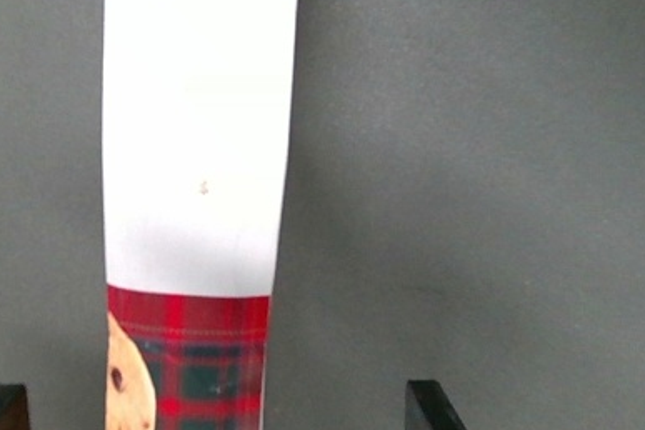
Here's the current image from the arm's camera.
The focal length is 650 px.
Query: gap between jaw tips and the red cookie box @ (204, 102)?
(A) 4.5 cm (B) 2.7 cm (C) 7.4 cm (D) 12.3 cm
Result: C
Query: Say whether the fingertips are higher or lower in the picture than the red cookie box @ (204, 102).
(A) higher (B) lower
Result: B
